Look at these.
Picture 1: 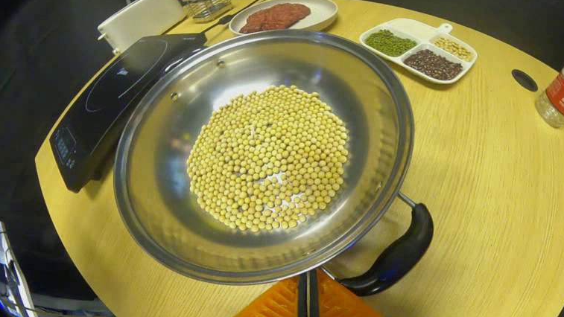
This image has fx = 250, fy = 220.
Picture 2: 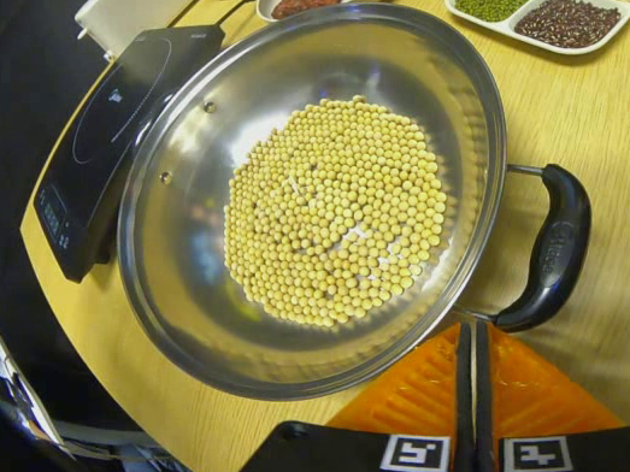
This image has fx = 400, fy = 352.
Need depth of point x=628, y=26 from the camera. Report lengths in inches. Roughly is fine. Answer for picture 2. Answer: 7
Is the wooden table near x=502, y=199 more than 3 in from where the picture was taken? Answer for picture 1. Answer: Yep.
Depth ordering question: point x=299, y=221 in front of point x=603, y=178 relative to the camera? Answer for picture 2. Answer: Nope.
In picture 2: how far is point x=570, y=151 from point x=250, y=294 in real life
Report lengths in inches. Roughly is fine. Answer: 9
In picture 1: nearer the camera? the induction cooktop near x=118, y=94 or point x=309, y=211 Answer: point x=309, y=211
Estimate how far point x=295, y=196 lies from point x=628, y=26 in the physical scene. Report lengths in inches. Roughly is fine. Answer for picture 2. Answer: 12
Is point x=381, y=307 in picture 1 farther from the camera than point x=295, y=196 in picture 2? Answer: Nope.
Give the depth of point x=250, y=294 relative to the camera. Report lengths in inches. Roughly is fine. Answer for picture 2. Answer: 10
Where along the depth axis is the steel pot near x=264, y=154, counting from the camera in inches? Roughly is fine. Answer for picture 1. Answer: 9
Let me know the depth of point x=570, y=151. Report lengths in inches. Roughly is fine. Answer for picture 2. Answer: 7
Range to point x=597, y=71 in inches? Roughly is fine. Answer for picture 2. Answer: 7
